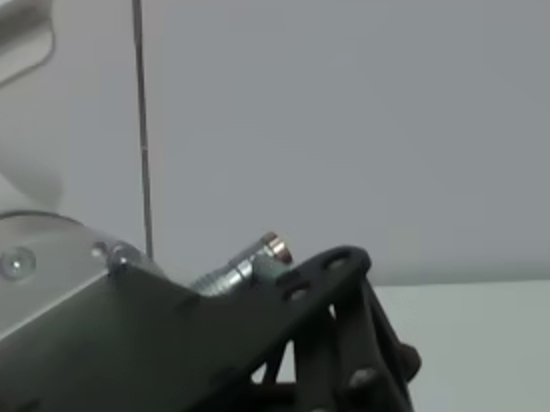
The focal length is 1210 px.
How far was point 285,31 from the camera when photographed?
2.508ft

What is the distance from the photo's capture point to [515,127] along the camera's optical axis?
0.801 metres

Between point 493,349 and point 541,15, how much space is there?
0.214 metres

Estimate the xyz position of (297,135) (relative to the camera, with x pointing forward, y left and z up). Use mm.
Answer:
(796, -14, 46)

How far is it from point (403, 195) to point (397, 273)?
6.1 cm

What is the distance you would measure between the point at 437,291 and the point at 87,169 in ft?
0.805

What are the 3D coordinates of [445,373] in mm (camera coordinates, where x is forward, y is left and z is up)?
(725, -103, -101)

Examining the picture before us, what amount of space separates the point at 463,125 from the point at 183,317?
578 mm

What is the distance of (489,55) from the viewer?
30.61 inches

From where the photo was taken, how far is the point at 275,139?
0.796 meters

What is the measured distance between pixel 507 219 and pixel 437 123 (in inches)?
3.57

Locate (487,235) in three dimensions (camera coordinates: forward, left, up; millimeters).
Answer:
(837, -148, -20)

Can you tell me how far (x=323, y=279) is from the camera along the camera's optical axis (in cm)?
23.0

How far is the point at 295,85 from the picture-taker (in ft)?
2.559

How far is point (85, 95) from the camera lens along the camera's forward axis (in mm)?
778

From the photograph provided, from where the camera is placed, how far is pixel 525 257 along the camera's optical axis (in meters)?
0.847

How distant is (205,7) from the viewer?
2.477ft

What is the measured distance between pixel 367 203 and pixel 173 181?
0.428ft
